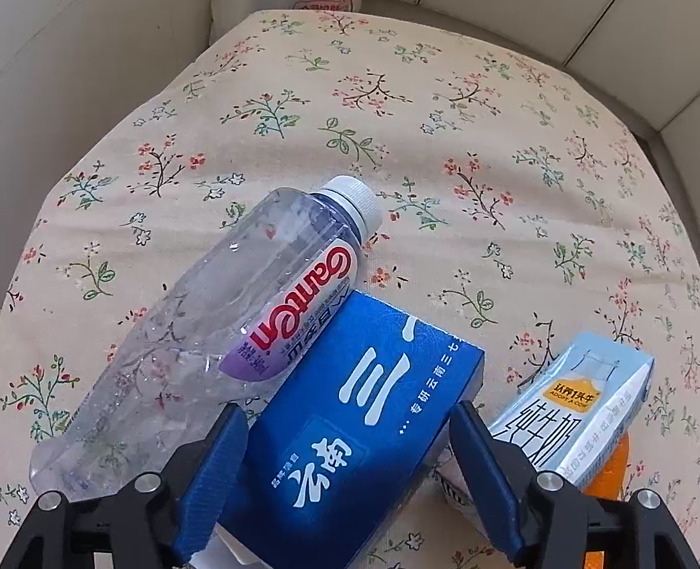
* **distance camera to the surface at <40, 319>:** 14.2 cm
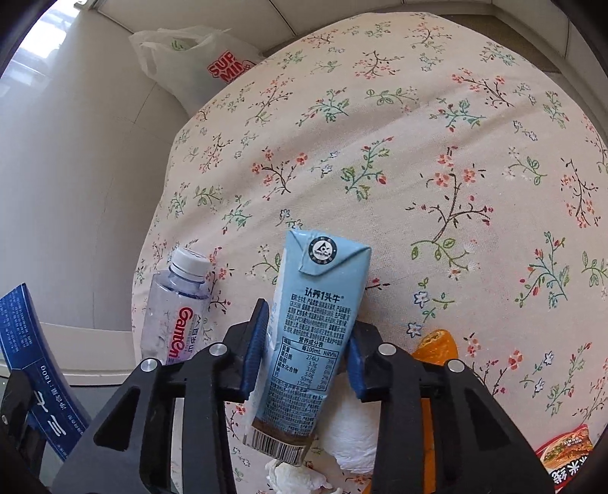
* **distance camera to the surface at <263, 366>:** 9.4 cm
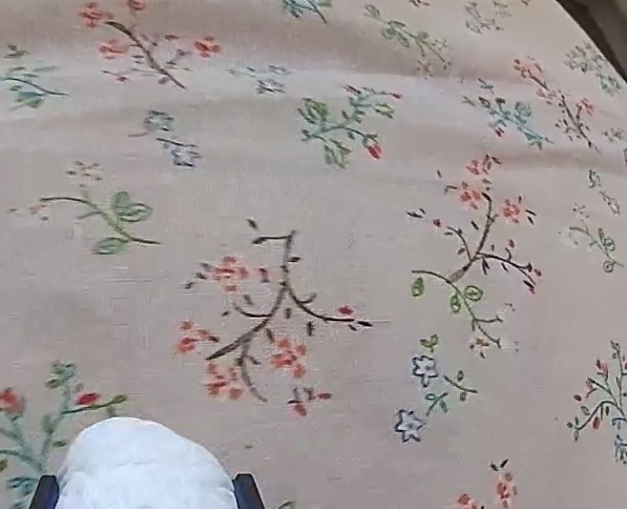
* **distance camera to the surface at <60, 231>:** 15.2 cm
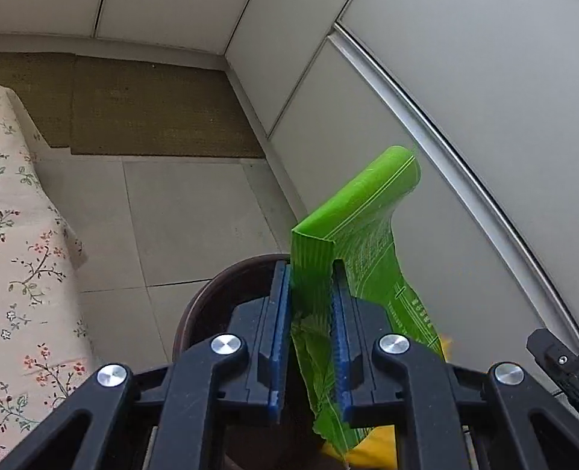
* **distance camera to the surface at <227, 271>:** 35.2 cm
